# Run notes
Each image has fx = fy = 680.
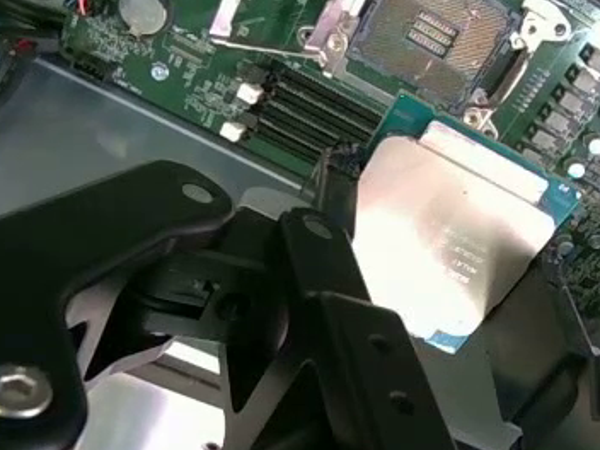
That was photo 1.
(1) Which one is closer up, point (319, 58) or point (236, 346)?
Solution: That would be point (236, 346).
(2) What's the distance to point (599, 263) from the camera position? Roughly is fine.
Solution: It's about 0.34m away.
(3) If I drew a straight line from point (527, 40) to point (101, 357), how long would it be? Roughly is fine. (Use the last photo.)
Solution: About 0.24m apart.
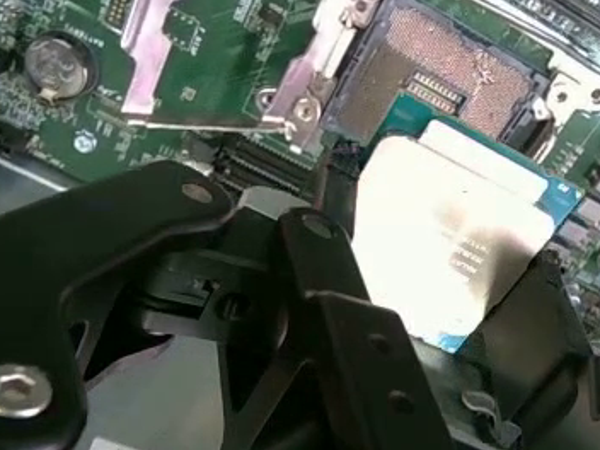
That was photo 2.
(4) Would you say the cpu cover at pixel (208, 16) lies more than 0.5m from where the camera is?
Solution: no
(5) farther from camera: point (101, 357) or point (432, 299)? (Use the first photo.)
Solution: It's point (432, 299).
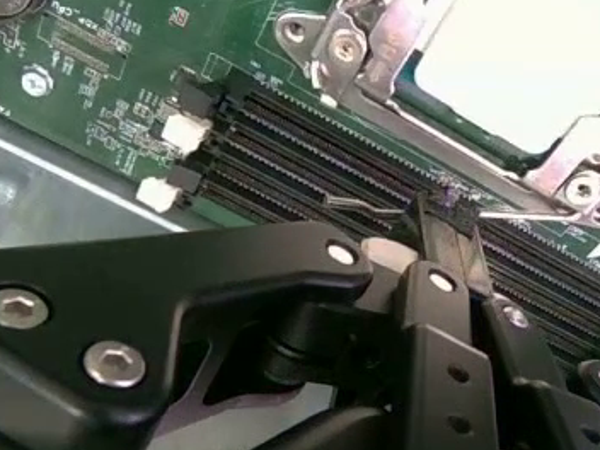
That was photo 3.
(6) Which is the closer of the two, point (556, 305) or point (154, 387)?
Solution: Point (154, 387) is nearer the lens.
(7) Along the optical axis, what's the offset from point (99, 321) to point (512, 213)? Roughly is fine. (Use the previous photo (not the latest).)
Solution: Close to 0.05m.
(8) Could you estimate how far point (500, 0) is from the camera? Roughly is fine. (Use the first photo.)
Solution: Maybe 0.28m.
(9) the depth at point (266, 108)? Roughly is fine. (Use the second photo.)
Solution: That's 0.24m.
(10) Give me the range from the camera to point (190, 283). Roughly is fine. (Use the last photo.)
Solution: Maybe 0.09m.
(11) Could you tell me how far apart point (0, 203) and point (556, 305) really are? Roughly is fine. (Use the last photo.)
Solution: Close to 0.15m.
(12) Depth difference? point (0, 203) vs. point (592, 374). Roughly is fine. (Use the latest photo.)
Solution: Around 0.07m, I think.
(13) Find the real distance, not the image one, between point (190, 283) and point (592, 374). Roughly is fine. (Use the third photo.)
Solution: 0.07m or so.
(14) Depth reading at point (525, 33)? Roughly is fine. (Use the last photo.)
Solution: Its depth is about 0.15m.
